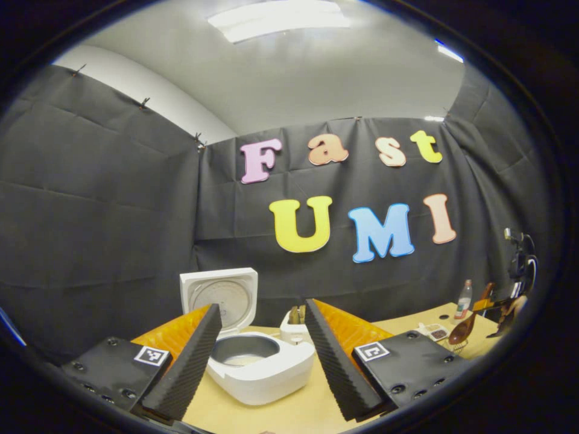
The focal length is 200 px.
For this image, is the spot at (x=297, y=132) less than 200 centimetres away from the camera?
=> yes
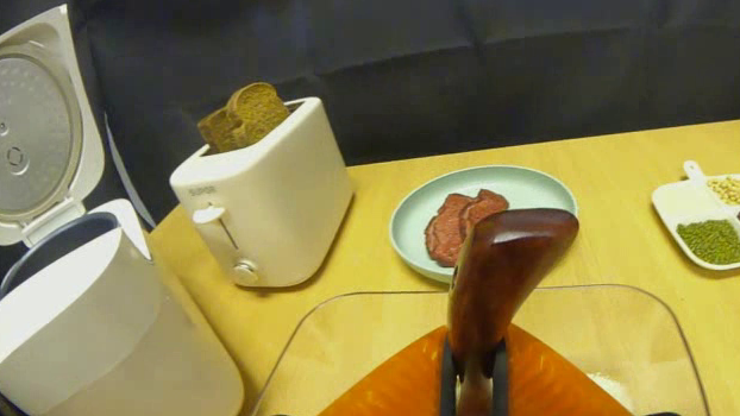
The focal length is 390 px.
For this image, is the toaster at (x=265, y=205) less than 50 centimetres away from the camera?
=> yes
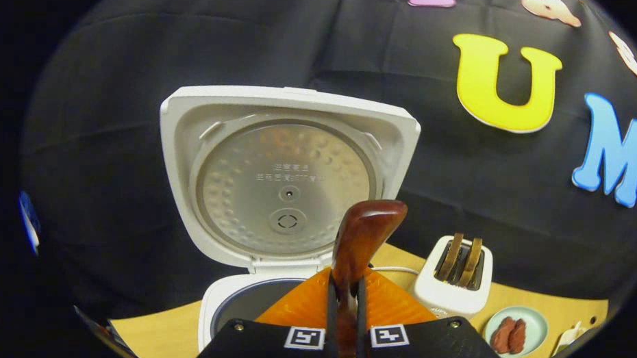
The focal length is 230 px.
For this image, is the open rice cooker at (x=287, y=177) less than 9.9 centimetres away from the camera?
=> no
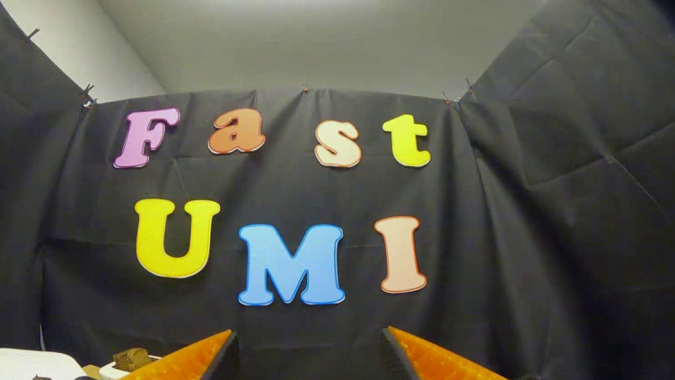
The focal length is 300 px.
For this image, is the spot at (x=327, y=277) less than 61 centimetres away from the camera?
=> no
